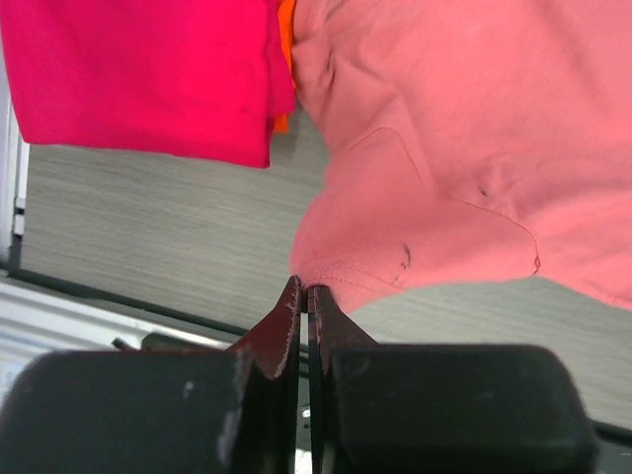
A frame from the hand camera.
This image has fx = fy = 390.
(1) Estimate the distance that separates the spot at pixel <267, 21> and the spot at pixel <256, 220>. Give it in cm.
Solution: 17.1 centimetres or so.
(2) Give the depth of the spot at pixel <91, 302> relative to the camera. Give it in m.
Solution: Roughly 0.410 metres from the viewpoint.
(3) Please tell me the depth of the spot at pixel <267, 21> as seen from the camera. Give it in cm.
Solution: Somewhere near 29.7 centimetres.
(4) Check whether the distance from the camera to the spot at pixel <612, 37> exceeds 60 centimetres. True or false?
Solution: False
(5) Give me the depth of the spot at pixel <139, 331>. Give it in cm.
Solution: Around 40.9 centimetres.
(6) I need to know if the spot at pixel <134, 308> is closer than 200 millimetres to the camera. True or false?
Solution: False
